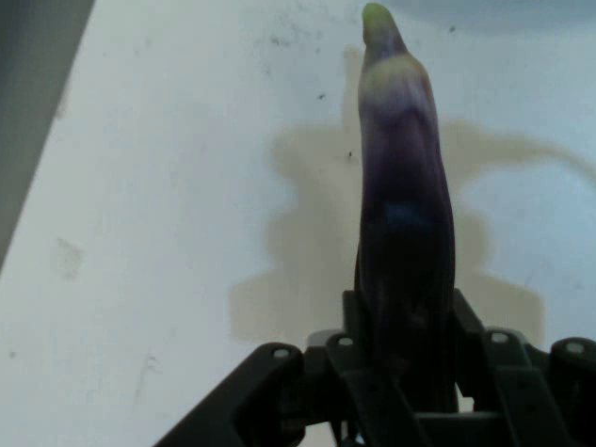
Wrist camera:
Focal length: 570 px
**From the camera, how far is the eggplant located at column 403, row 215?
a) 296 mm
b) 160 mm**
b

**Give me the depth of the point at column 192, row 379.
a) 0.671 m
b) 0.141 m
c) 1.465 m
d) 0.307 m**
d

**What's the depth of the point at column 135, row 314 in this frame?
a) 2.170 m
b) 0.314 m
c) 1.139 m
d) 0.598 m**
b

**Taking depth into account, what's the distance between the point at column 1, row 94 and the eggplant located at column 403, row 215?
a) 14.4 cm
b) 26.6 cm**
b

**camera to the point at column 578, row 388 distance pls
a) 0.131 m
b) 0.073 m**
a

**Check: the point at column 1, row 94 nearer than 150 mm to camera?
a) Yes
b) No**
b

